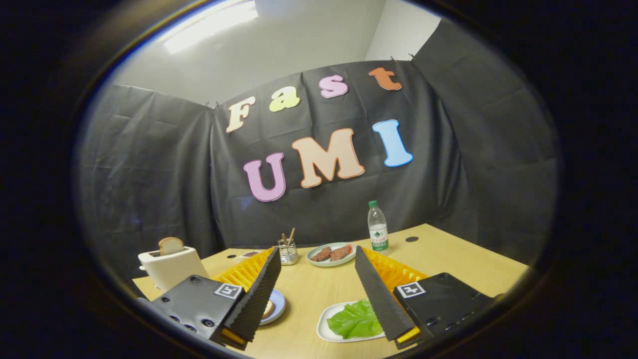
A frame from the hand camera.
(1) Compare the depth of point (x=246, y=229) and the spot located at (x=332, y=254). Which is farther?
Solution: Point (x=246, y=229) is deeper.
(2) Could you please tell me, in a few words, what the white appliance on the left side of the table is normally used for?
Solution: Toasting slices of bread
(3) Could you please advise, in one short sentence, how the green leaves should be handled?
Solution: Please grip the leaves lightly and lift them slowly so they don't tear.
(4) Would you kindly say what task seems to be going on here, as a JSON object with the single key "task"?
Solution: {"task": "preparing a sandwich or simple meal"}
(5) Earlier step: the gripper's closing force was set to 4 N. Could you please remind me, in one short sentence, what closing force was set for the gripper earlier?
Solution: The gripper's closing force was set to 4 N.
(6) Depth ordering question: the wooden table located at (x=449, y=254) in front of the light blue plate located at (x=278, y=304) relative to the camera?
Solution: No.
